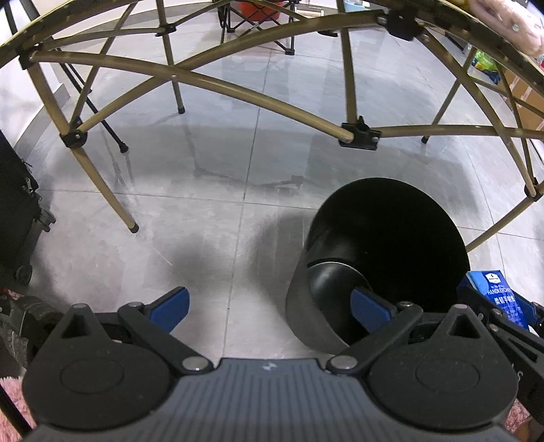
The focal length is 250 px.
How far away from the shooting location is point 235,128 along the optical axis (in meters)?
0.68

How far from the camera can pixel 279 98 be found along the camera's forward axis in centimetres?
75.8

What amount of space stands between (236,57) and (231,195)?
2.359ft

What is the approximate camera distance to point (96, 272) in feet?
1.56

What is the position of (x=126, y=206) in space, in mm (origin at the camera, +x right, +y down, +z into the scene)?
(-357, -51, 555)

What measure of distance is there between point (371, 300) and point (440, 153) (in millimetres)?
852

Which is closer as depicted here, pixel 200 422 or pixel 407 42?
pixel 200 422

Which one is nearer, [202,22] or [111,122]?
[111,122]

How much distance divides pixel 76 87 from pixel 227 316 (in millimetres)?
684

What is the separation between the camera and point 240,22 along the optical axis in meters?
1.07

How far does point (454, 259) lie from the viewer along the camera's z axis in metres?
0.26

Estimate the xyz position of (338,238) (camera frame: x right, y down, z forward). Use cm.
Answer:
(11.5, 1.8, 42.4)

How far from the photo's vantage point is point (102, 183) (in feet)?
1.20

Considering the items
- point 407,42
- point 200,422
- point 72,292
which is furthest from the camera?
point 407,42

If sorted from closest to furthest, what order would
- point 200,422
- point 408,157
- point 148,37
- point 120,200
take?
point 200,422 < point 120,200 < point 408,157 < point 148,37

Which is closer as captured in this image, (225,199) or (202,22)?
(225,199)

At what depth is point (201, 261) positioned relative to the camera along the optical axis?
19.98 inches

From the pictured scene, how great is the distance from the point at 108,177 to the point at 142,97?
1.240 feet

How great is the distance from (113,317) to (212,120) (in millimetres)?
717

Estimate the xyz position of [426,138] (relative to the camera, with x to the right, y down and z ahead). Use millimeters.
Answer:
(524, -299, 703)

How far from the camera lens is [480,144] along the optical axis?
0.77 meters

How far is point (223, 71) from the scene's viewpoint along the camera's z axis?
0.83m

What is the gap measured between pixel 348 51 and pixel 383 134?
142 millimetres
